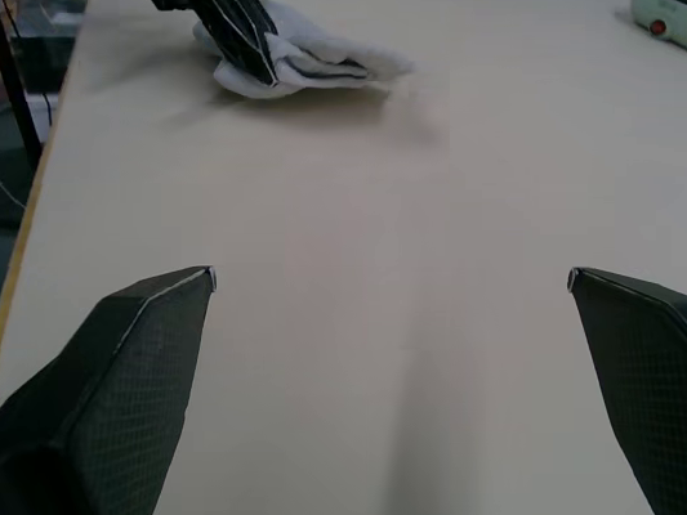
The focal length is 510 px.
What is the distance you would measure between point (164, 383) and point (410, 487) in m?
0.084

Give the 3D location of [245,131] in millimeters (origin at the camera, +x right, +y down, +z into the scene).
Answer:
(-51, -66, 265)

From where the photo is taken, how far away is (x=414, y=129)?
284 millimetres

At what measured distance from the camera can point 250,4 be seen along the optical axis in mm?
272

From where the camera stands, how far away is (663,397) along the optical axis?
0.230 ft

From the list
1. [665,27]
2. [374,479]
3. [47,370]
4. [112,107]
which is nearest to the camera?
[47,370]

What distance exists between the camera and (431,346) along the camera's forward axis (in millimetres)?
167

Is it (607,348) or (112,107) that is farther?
(112,107)

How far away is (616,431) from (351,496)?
0.232ft

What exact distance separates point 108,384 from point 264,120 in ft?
0.760

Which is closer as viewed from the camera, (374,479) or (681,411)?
(681,411)

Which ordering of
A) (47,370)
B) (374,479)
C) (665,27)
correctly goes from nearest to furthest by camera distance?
1. (47,370)
2. (374,479)
3. (665,27)

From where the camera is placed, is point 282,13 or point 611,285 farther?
point 282,13

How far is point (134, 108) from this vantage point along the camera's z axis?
10.96 inches

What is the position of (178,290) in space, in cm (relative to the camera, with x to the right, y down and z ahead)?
(-2.8, 0.5, 8.6)

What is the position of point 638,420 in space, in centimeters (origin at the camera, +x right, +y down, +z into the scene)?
(4.6, 2.5, 7.6)

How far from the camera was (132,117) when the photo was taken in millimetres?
271

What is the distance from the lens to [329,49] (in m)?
0.277

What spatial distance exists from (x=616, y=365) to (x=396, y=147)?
0.199 metres

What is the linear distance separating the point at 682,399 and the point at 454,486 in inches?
3.23

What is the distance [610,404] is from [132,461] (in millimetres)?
78

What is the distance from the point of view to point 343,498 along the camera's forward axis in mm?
129

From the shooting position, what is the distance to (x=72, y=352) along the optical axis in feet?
0.216
